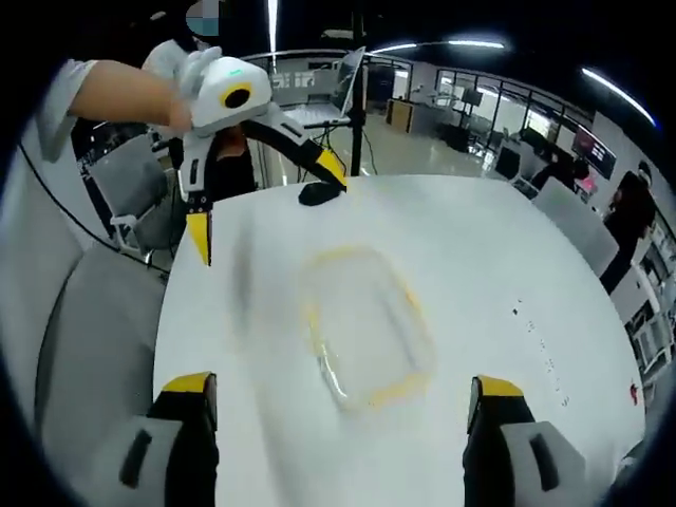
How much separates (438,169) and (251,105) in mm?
3191

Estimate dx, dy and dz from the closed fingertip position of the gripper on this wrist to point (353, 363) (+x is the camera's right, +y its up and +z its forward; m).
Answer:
(0.006, -0.061, 0.129)

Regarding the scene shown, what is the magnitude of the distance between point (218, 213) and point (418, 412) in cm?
55.1

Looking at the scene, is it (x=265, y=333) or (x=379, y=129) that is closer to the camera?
(x=265, y=333)

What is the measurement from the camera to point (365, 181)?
1.897 feet

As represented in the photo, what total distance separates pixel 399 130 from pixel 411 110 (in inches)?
23.47

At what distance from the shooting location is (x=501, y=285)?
34.3 centimetres

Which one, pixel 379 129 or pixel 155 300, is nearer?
pixel 155 300

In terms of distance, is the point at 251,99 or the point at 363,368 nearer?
the point at 251,99

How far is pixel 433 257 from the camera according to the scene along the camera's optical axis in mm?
386

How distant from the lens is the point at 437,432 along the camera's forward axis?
0.628ft

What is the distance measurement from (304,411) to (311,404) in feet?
0.039

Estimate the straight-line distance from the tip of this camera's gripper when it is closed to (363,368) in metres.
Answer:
0.142

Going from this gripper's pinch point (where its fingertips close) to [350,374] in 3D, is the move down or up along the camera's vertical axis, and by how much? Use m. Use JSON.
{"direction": "down", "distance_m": 0.071}

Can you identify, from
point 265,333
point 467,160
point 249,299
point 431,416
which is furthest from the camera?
point 467,160

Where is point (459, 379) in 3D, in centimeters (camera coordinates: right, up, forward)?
(15.9, -14.6, 23.6)

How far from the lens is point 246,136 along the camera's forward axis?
0.715 feet

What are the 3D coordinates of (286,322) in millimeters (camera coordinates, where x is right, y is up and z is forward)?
(-71, -73, 291)

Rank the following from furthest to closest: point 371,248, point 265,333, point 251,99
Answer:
point 371,248 > point 265,333 > point 251,99

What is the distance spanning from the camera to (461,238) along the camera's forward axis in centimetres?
42.9

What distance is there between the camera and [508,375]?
229 millimetres

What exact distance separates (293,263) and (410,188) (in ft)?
1.315

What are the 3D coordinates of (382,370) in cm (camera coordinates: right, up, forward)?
(5.4, -12.5, 25.1)

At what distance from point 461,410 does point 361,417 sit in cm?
12.8

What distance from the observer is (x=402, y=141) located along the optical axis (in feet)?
11.582

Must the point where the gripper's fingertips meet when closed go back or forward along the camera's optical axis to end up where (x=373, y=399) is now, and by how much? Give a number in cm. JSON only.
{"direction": "forward", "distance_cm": 9.8}

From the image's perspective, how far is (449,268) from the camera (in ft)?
1.206
